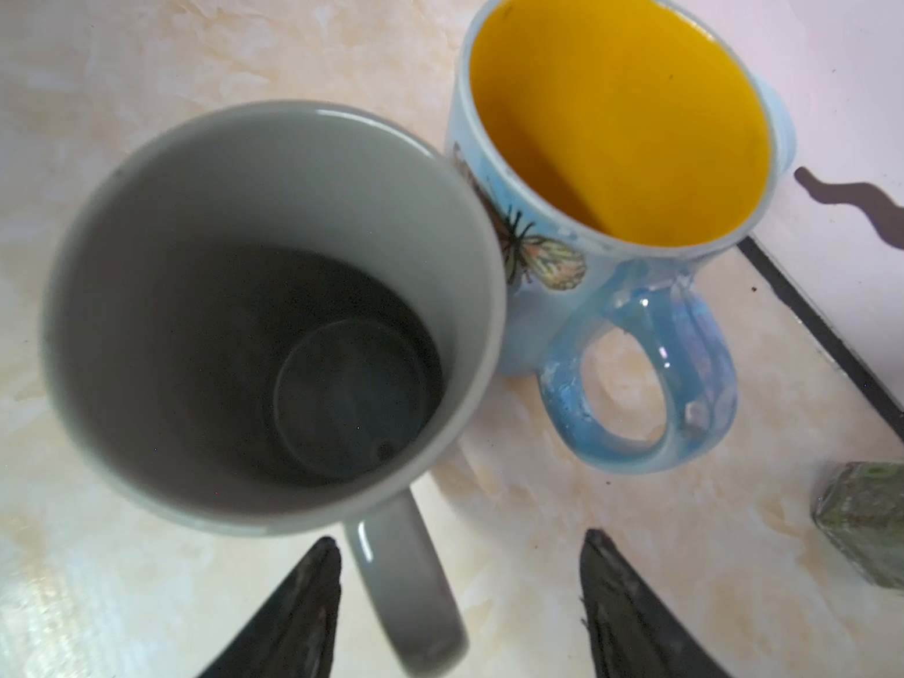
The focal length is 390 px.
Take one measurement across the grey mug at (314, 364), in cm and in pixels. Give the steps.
Physical size ≈ 7.6 cm
Edge pixels: (209, 530), (444, 160)
Size in pixels = √((444 − 209)² + (530 − 160)²) = 438 px
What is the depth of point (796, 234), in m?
0.247
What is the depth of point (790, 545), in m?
0.187
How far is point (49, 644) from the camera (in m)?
0.137
